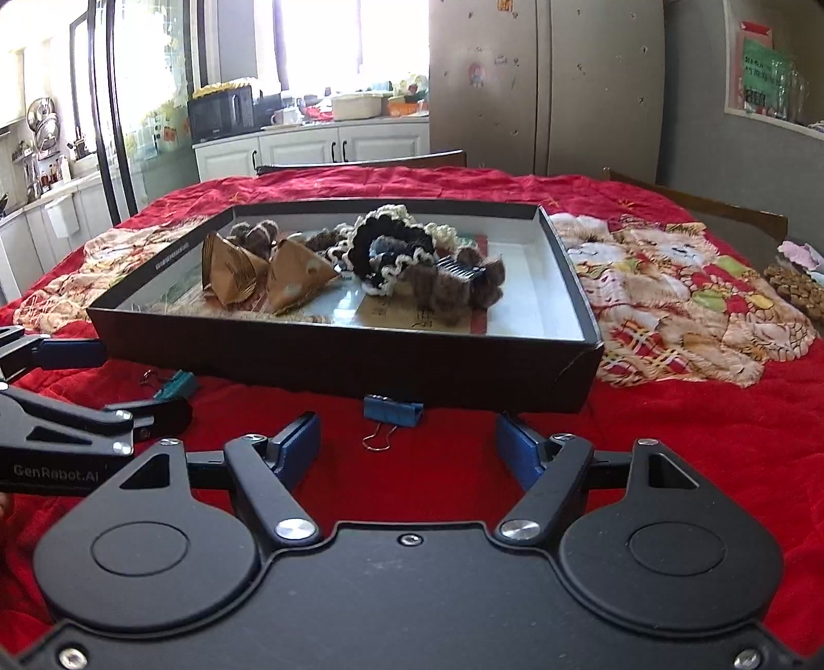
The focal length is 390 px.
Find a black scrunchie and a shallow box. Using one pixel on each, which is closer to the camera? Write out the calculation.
Black scrunchie: pixel (416, 238), depth: about 25.5 cm
Shallow box: pixel (528, 354), depth: about 15.5 cm
Depths: 15.5 < 25.5
Closer: shallow box
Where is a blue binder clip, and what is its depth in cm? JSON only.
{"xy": [384, 410], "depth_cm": 17.2}
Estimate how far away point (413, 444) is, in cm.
16.1
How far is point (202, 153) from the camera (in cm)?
176.9
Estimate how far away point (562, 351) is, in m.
0.151
